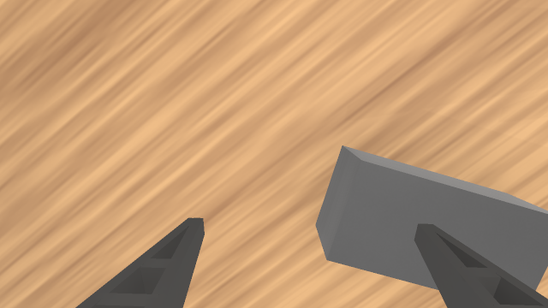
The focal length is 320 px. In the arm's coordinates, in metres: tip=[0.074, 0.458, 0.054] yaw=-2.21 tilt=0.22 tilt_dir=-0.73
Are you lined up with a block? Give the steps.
Block: pixel (398, 200)
Where the gripper would land: (295, 176)
Offset right in the picture ≈ 0.037 m
Offset up in the picture ≈ 0.000 m
Picture right, in the arm's axes = (cos(yaw), sin(yaw)) = (cos(-2.21), sin(-2.21)) = (-0.597, -0.803)
Picture up, in the arm's axes = (-sin(yaw), cos(yaw)) = (0.803, -0.597)
Move = offset right * picture right + offset up * picture up = 0.037 * (-0.597, -0.803) + 0.000 * (0.803, -0.597) = (-0.022, -0.030) m
Goal = tip + move = (0.074, 0.458) + (-0.022, -0.030) = (0.052, 0.428) m
Distance to move = sqrt((-0.022)^2 + (-0.030)^2) = 0.037 m
Lined up (within 0.02 m)? 0.037 >= 0.02, so no
